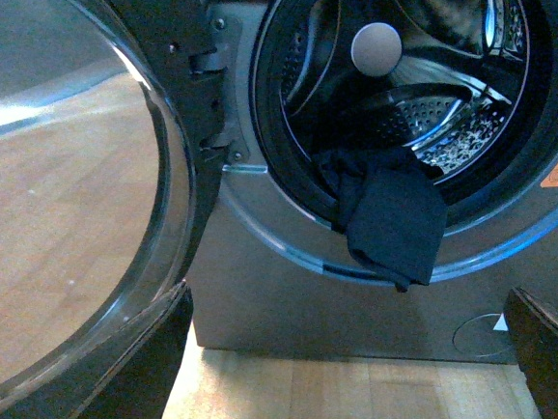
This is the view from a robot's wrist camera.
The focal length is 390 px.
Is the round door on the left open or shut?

The round door is open.

In 3D, how far are the fingertips from the clothes at column 392, row 224 in cm? Just the number.

42.5

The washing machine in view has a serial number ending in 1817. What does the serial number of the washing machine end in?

The washing machine's serial number ends in 1817.

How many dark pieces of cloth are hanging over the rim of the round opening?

One

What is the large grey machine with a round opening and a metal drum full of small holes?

A washing machine

